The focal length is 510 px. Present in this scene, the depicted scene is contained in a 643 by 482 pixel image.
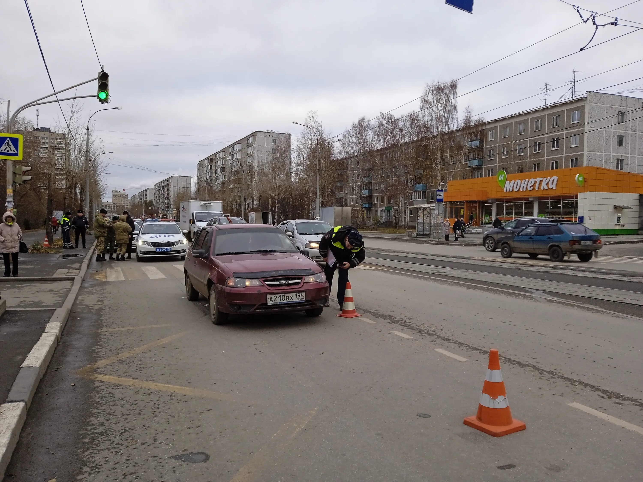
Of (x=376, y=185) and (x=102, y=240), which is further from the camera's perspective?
(x=376, y=185)

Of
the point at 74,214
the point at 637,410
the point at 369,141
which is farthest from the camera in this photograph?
the point at 369,141

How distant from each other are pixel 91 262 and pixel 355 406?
56.4ft

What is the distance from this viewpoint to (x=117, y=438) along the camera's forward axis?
3.71 meters

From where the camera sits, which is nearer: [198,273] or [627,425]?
[627,425]

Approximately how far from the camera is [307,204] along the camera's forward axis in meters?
66.0

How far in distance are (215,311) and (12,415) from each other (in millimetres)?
3792

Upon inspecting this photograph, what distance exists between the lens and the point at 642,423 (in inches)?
153

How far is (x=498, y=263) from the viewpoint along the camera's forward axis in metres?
19.0

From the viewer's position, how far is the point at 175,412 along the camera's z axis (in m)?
4.21

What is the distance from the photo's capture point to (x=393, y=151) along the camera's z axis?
199 feet

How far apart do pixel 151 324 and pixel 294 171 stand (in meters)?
60.5

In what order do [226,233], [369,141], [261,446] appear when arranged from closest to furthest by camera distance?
[261,446], [226,233], [369,141]

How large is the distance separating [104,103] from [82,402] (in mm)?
14104

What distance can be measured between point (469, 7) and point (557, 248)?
39.7 ft

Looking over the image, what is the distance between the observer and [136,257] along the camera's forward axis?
20844 millimetres

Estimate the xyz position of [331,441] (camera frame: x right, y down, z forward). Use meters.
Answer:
(0.07, 1.41, 3.62)

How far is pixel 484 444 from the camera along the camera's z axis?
3.55 meters

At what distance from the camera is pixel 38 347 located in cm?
587

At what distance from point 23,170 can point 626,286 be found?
16.6 metres

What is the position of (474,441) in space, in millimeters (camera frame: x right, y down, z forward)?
(1073, 1408, 3600)

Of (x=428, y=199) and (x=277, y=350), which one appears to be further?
(x=428, y=199)

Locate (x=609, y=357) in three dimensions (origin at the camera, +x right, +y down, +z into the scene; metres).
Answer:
(3.28, 1.32, 5.84)
